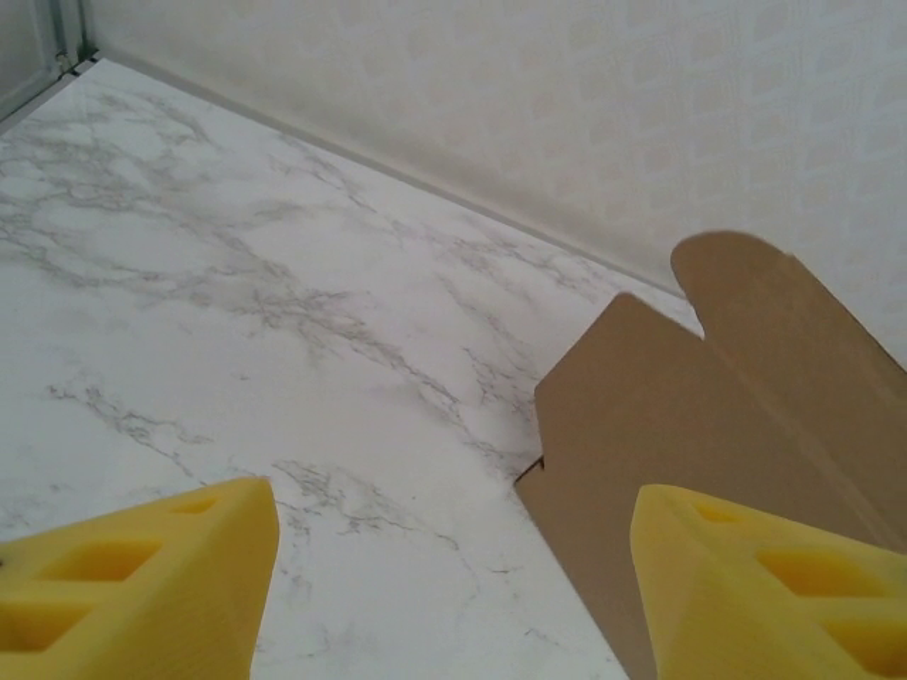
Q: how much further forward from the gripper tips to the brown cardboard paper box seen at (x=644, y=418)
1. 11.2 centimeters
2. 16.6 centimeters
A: 2. 16.6 centimeters
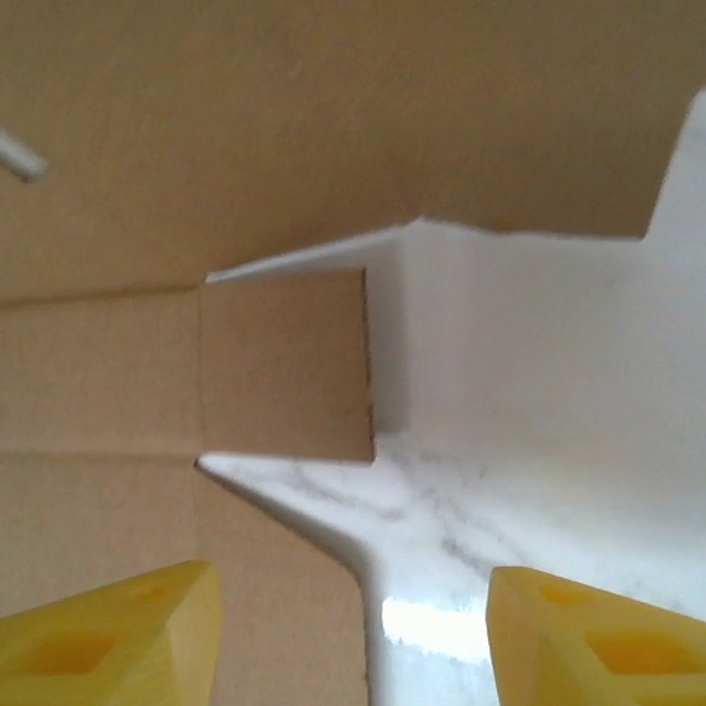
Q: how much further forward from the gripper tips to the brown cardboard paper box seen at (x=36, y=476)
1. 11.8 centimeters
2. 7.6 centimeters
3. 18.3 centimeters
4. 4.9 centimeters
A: 2. 7.6 centimeters
